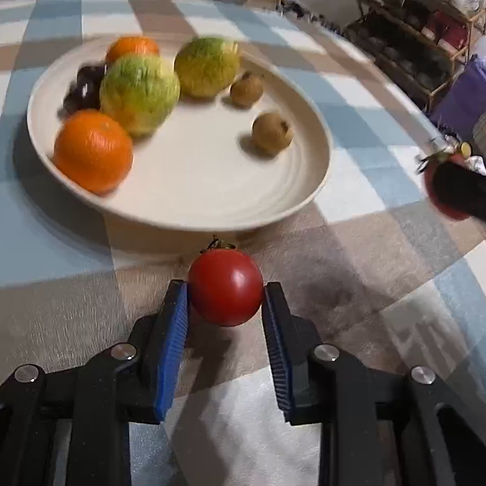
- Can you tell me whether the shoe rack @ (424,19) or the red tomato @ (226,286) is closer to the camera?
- The red tomato is closest.
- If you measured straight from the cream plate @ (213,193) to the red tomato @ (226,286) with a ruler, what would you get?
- About 8.2 centimetres apart.
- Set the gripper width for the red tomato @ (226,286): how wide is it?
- Around 3.1 centimetres, I'd say.
